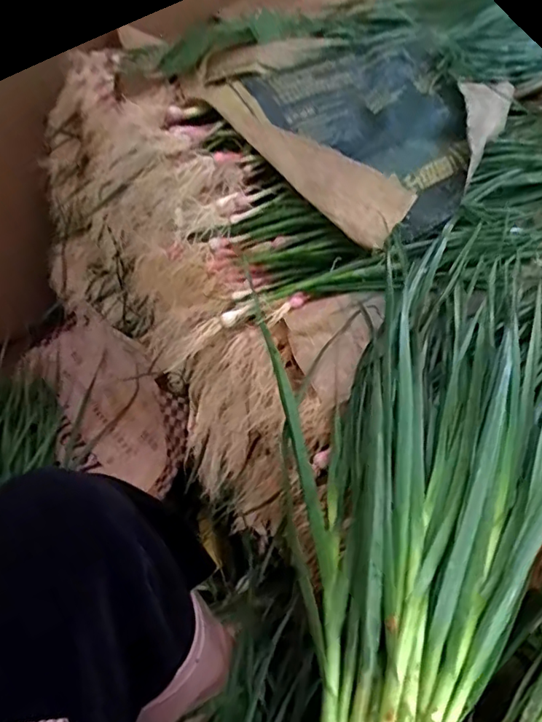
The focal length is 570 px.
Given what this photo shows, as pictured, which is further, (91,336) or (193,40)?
(91,336)

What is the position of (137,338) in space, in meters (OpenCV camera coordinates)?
(-0.229, -0.038, 0.972)

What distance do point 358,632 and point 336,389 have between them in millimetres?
276

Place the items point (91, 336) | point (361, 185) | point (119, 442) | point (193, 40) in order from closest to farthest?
point (361, 185), point (193, 40), point (119, 442), point (91, 336)

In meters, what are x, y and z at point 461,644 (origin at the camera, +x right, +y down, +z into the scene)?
(0.110, 0.164, 0.328)

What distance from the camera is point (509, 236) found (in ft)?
2.176

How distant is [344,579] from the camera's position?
364 millimetres

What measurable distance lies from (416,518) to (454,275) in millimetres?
336

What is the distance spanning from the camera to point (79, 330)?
1108mm

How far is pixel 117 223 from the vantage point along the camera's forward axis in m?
0.761

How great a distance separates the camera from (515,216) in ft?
2.403

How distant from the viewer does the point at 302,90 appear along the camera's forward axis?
69.0 centimetres

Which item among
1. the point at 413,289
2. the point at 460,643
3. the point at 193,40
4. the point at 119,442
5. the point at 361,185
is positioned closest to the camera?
the point at 460,643

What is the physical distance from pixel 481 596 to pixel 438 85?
61.3 cm

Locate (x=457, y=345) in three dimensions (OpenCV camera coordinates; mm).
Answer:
(183, -15, 559)

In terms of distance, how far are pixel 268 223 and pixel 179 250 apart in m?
0.109

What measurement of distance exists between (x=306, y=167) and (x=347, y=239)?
9.7 centimetres

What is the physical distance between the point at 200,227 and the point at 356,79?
11.27 inches

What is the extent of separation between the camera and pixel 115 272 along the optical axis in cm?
95.4

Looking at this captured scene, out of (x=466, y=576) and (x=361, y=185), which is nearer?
(x=466, y=576)

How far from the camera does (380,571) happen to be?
34.8 cm

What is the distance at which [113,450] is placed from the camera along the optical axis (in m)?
0.897
